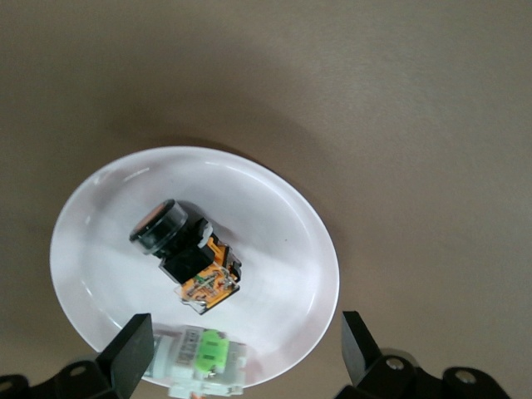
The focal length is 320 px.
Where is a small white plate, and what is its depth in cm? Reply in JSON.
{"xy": [279, 313], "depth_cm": 23.4}
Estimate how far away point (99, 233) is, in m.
0.21
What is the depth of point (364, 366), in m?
0.11
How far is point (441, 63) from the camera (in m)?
0.18
